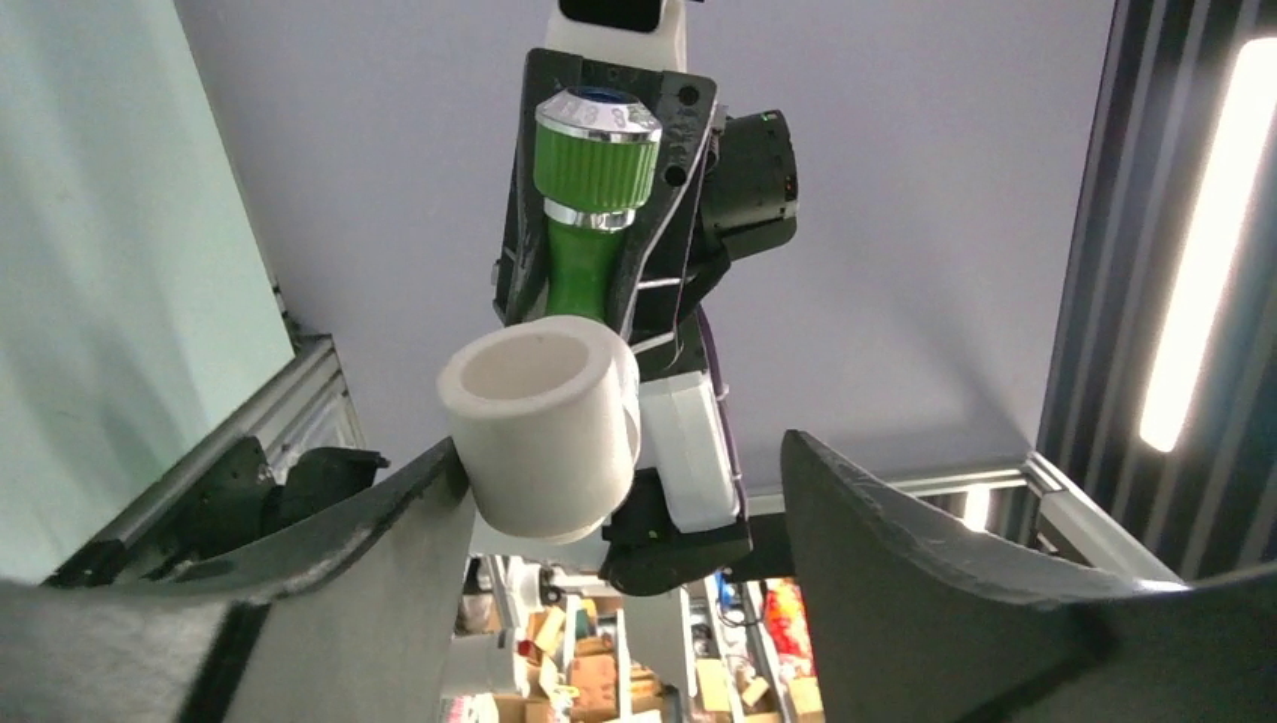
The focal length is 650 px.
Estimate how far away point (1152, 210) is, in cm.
170.7
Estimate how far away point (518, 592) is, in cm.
148.9
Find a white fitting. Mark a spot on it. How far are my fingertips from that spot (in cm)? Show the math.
Where the fingertips would meet: at (632, 440), depth ≈ 14.9 cm
White fitting: at (547, 467), depth ≈ 11.7 cm
Ahead = object depth - fingertip depth = 11.7 - 14.9 = -3.2 cm
Right of the fingertips ≈ -1.5 cm
Down from the fingertips ≈ 0.1 cm
Distance = √(ahead² + right² + down²) = √((-3.2)² + (-1.5)² + 0.1²) = 3.5 cm
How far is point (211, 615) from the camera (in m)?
0.053
